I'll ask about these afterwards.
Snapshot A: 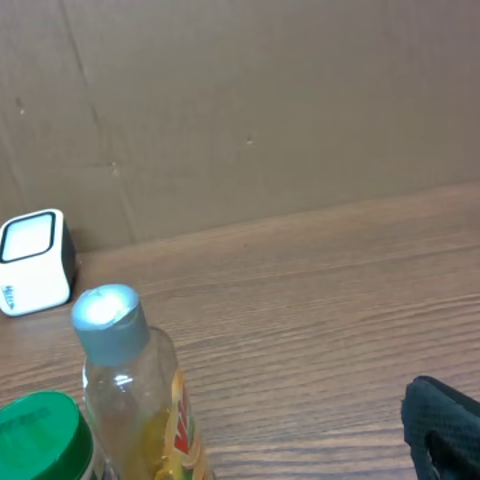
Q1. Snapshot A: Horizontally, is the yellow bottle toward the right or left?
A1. left

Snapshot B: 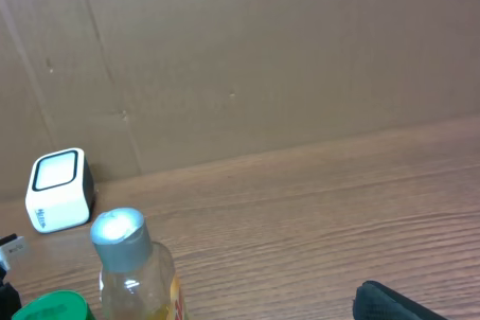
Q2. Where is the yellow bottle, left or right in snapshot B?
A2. left

